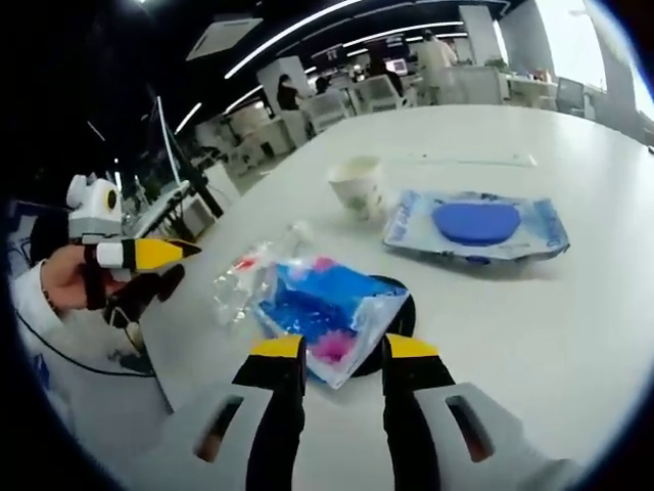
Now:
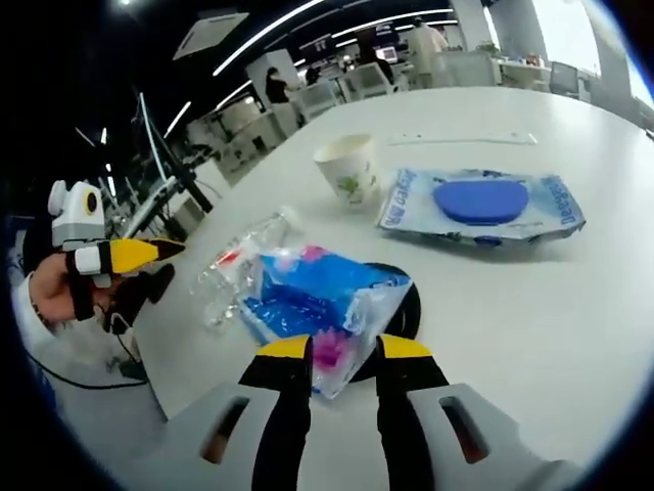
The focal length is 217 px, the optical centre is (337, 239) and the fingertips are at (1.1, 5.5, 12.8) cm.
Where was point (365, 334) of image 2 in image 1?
[367, 335]
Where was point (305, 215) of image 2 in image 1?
[316, 228]
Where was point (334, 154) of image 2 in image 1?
[346, 176]
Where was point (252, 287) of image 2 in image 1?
[267, 292]
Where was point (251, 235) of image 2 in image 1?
[267, 245]
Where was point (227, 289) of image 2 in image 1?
[241, 293]
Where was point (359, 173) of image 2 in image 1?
[367, 194]
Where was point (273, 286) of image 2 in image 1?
[286, 292]
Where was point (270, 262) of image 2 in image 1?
[284, 270]
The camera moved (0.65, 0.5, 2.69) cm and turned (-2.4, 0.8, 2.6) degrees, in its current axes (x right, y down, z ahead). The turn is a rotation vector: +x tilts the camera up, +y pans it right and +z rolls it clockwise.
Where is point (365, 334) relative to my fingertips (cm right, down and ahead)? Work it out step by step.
Match in image 1: (367, 335)
Lens distortion: too large to triangulate
Depth ≈ 11.1 cm
Right of the camera ≈ 1.5 cm
Down from the camera ≈ 5.3 cm
From the fingertips = (right, down, depth) - fingertips = (1.5, 5.3, 11.1) - (1.1, 5.5, 12.8) = (0.4, -0.2, -1.7) cm
Between the fingers? yes
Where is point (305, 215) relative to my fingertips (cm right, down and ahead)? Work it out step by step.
Match in image 1: (316, 228)
Lens distortion: small
Corrected for the turn = (316, 228) rotated by (2.4, -0.8, -2.6) degrees = (312, 220)
Shift in x = 312 - 305 = 7 px, too small to triangulate
Depth ≈ 31.2 cm
Right of the camera ≈ -4.8 cm
Down from the camera ≈ -3.5 cm
From the fingertips = (right, down, depth) - fingertips = (-4.8, -3.5, 31.2) - (1.1, 5.5, 12.8) = (-5.9, -9.0, 18.4) cm
Between the fingers? no
